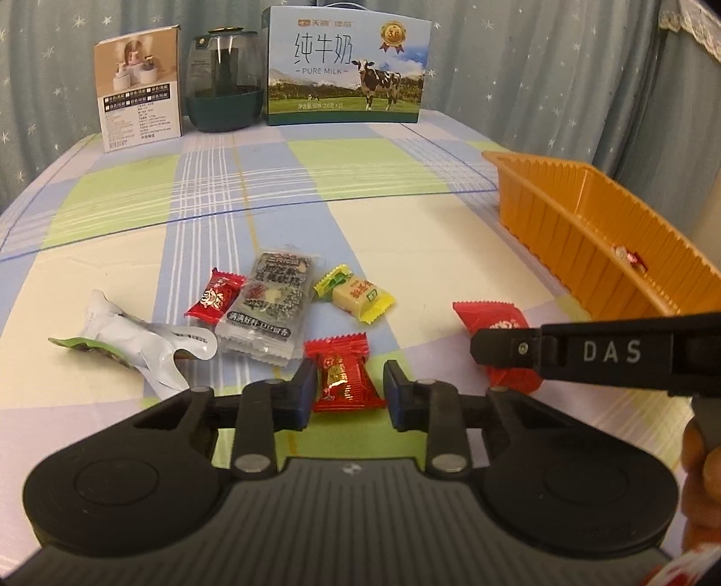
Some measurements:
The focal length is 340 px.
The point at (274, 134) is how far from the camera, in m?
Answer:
around 0.45 metres
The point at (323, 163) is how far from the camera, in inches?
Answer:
around 15 inches
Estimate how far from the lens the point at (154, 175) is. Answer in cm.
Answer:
around 33 centimetres
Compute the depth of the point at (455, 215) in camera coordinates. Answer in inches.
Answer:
around 12 inches
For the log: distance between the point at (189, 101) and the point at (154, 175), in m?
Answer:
around 0.17 metres
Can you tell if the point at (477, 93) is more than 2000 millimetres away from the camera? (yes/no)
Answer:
no
